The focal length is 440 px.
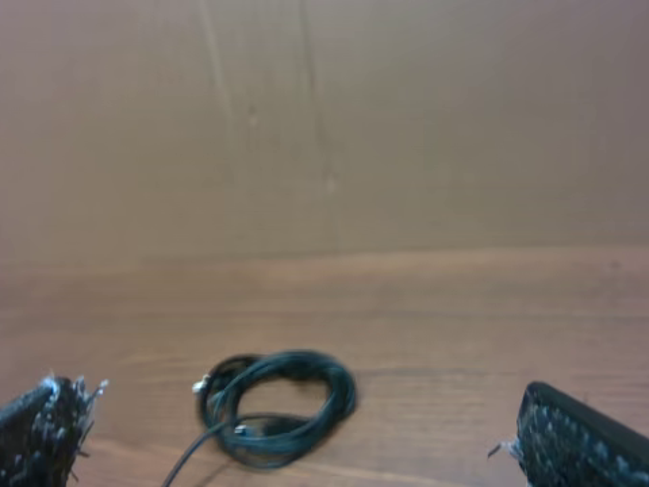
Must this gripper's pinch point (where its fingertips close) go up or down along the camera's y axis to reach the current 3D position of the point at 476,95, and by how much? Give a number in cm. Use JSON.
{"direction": "up", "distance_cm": 22.1}

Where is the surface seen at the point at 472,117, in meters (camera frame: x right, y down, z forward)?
(0.189, -0.162, 0.568)

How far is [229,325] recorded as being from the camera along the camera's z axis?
0.55m

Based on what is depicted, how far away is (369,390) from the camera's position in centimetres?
41.3

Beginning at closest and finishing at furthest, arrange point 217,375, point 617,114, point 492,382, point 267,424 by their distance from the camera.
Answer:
point 267,424 < point 492,382 < point 217,375 < point 617,114

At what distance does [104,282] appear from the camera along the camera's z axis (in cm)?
73.8

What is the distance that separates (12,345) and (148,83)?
16.66 inches

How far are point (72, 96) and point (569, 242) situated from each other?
0.78 meters

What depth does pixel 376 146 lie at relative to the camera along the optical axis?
24.03 inches

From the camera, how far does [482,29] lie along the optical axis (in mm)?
524

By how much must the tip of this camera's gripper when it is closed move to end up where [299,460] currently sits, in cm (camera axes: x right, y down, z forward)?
(-1.6, 14.1, 25.7)

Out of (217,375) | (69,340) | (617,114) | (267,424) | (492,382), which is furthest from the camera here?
(69,340)

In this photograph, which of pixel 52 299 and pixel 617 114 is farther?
pixel 52 299

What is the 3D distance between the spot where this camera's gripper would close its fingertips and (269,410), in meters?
0.34

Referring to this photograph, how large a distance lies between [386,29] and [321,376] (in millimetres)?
421

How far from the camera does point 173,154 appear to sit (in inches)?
27.04

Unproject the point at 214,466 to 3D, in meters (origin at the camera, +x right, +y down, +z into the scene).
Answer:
(-0.092, 0.185, 0.360)

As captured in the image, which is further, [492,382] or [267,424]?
[492,382]

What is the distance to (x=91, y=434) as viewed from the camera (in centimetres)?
41.1

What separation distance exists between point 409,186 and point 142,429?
0.44 metres

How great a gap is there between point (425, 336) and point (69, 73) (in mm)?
658

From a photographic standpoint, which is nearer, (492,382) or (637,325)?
(492,382)

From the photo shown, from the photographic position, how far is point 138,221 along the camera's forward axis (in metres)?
0.76

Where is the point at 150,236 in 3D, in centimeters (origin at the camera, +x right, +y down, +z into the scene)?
(-30.9, -1.3, 76.6)

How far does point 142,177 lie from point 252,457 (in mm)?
520

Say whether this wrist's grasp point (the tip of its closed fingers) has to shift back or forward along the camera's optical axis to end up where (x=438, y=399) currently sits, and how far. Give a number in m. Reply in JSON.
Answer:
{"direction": "forward", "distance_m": 0.294}

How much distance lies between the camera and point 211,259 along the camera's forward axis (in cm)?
74.9
